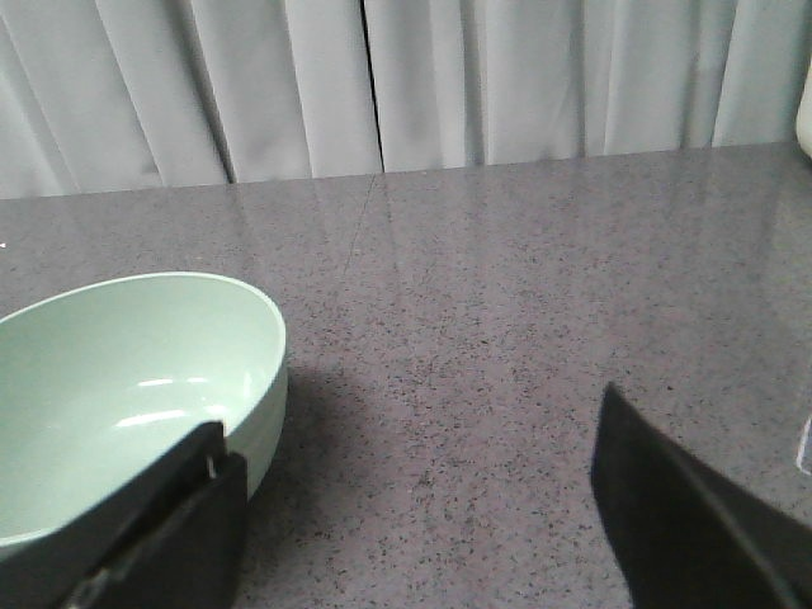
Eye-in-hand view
Where does the green bowl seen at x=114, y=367 sit, left or right, with respect to the gripper? Left for the green bowl.
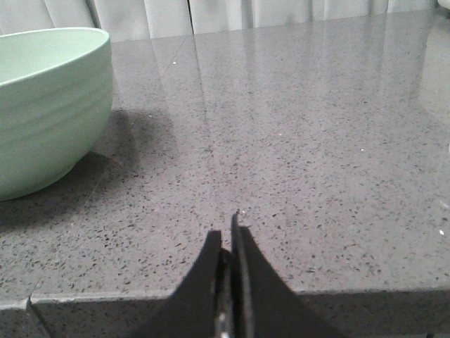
Where does the bowl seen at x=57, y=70 sit, left or right, with respect to the gripper? Left for the bowl.
